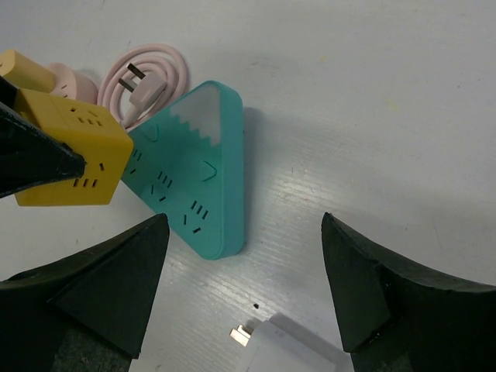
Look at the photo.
Prompt: Listing them right to left as the camera sees them, which should I name first, the yellow cube socket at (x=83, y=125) or the teal mountain-shaped power strip?
[a] the yellow cube socket
[b] the teal mountain-shaped power strip
Response: b

Prompt: Bucketing x into two bins where bin 0 is the left half, which does the yellow cube socket fall in, column 0 or column 1?
[a] column 1
[b] column 0
Response: b

Prompt: For someone standing across from the camera and looking straight back at it, is the teal mountain-shaped power strip to the right or left of the white adapter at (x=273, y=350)?
[a] right
[b] left
Response: a

